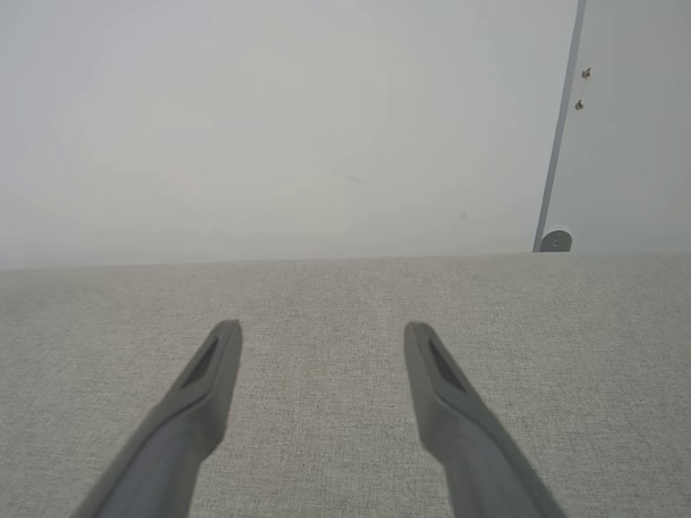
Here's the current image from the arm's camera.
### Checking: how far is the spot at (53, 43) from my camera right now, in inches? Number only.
18.9

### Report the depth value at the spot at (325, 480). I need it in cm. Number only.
21.2

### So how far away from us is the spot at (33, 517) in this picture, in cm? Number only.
20.2

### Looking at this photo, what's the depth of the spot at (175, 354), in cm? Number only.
29.9

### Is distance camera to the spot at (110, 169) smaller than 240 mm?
Nope

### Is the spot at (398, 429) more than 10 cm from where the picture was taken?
Yep

